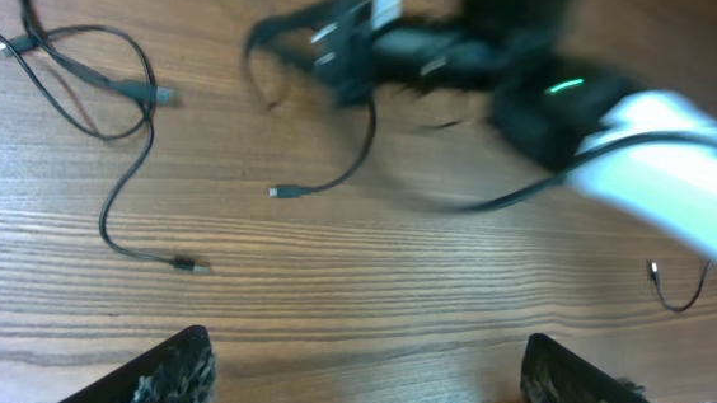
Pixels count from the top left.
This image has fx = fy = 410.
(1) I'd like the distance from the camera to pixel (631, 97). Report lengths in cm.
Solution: around 25.4 centimeters
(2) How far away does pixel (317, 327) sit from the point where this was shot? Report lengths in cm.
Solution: around 42.0 centimeters
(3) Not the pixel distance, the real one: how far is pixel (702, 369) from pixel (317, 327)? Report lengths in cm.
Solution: around 69.5 centimeters
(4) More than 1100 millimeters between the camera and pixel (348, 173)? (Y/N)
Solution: N
